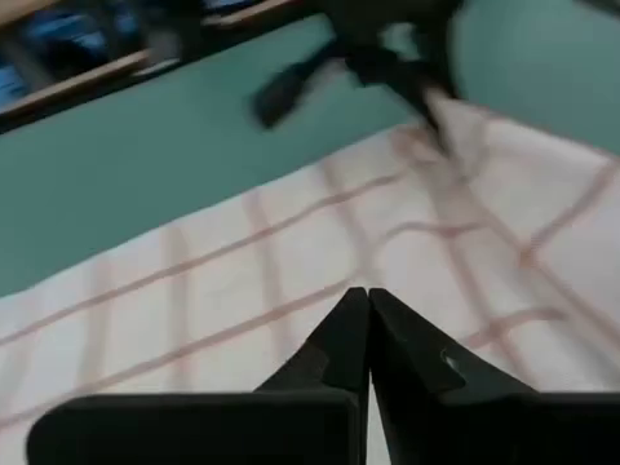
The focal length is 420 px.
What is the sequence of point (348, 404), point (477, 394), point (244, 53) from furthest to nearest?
point (244, 53)
point (477, 394)
point (348, 404)

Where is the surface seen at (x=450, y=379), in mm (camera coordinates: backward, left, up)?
(-60, -20, -21)

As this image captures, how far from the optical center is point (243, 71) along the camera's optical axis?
0.467 meters

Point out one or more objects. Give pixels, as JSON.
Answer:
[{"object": "cloth", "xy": [344, 239]}]

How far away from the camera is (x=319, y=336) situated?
0.076 metres

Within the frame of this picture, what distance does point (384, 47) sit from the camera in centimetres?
22.5

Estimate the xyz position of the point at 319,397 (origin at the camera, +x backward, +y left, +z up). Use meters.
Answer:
(-0.035, -0.001, -0.014)

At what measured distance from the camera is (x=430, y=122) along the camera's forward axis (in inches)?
9.73

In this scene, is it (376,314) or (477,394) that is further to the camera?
(376,314)

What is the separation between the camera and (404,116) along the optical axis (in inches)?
12.66

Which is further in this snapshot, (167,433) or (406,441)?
(406,441)

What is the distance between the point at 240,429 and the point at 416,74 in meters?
0.234

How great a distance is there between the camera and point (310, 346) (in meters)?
0.072

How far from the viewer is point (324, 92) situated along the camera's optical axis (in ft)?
1.271

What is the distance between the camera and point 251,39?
1.717 feet

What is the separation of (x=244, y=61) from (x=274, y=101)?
28.9cm

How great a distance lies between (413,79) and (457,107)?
31 mm
